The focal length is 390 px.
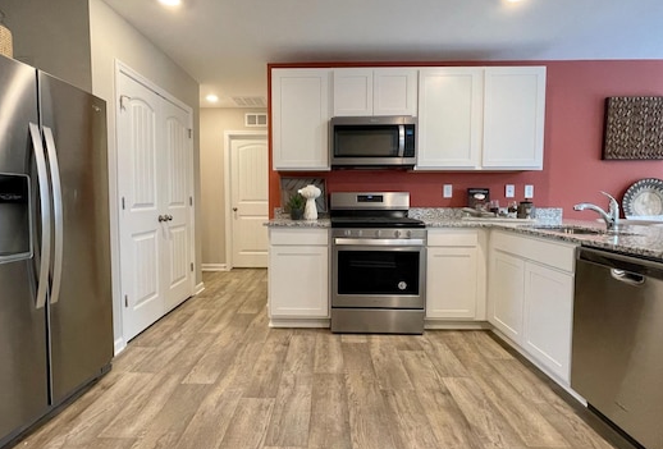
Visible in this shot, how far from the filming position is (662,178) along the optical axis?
3.79m

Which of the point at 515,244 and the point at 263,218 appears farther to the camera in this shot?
the point at 263,218

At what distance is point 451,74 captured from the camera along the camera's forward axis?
3.47 meters

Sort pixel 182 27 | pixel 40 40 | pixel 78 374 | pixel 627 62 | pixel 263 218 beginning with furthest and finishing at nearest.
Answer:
pixel 263 218 > pixel 627 62 > pixel 182 27 > pixel 40 40 > pixel 78 374

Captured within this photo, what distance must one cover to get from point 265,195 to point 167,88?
252cm

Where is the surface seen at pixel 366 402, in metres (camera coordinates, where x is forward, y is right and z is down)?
(2.04, 0.18, 0.95)

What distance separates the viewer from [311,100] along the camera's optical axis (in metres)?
3.46

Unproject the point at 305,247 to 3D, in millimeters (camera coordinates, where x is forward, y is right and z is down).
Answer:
(3203, -222, 195)

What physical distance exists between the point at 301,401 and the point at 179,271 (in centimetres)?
230

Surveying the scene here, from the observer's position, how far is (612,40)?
3335mm

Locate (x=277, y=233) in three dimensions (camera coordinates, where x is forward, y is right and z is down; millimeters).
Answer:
(3186, -453, 78)

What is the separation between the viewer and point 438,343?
9.78 feet

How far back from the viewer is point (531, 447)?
1.68 meters

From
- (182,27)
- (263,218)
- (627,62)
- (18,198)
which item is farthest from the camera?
(263,218)

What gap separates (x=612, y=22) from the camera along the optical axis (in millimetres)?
3017

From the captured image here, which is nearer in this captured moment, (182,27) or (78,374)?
(78,374)

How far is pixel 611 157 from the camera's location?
375cm

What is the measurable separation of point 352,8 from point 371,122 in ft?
2.93

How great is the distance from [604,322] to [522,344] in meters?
0.86

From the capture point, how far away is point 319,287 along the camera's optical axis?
3.21 m

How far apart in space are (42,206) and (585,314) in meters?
2.57

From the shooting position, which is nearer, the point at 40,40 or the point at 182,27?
the point at 40,40

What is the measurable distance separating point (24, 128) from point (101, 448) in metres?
1.43
